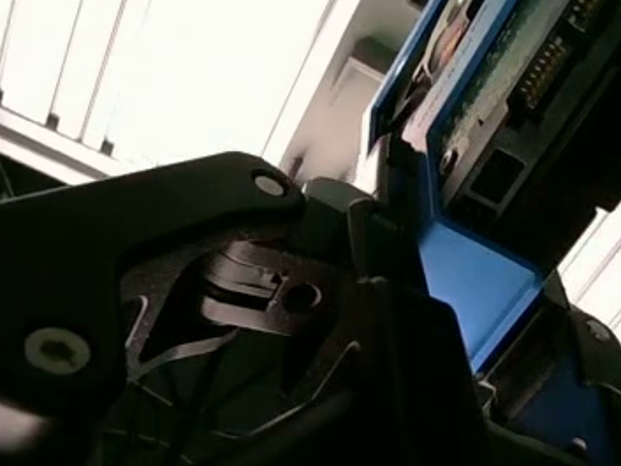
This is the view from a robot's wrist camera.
estimated depth of the surface at <599, 285>: 0.508 metres
est. distance the surface at <92, 357> to the surface at <391, 48>: 0.403 metres
the surface at <224, 234> to the surface at <599, 285> dist: 0.471 metres
camera range to the surface at <391, 48>: 0.447 metres
the surface at <224, 234> distance from lens: 0.100 metres
sensor-to-surface at <247, 51> distance: 0.470 metres
the surface at <240, 109> range from camera: 0.489 metres
Euclidean distance the surface at <196, 51> to the surface at <240, 109>: 0.046 metres
